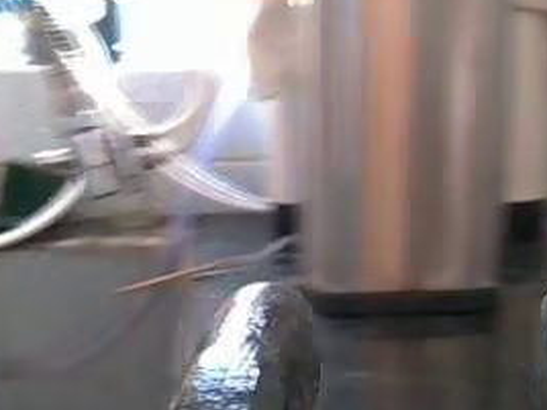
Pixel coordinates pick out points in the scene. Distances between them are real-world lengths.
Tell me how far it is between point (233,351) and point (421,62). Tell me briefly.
About 35.7 cm apart.
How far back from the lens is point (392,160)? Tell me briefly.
42.1 cm from the camera.
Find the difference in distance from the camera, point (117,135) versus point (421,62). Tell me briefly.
11.2 cm behind.
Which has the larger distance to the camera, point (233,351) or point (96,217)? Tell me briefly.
That would be point (96,217).
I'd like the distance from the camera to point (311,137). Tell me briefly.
About 43.8 cm.
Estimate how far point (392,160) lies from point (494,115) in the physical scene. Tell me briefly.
I get 6.0 cm.
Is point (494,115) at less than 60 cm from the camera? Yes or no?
Yes.
